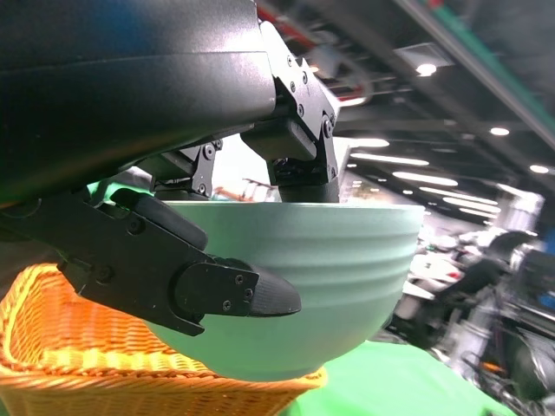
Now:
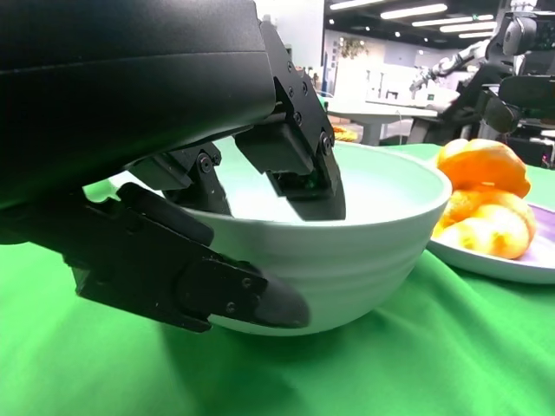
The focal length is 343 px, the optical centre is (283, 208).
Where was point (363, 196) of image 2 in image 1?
out of view
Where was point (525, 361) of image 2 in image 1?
out of view
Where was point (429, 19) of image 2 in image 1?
[436, 188]
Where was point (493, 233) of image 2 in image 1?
out of view
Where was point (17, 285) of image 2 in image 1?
out of view
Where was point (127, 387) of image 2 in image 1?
out of view
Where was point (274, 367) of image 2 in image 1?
out of view
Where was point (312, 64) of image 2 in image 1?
hidden
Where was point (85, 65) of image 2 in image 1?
on the gripper
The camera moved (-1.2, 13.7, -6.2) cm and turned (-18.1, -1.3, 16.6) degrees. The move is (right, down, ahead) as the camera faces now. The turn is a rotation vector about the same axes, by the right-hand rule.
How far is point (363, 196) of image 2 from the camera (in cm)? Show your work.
In image 1: out of view, so can't triangulate
Depth by eye ≈ 31.6 cm
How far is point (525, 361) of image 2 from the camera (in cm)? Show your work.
In image 1: out of view, so can't triangulate
Depth by eye ≈ 18.4 cm
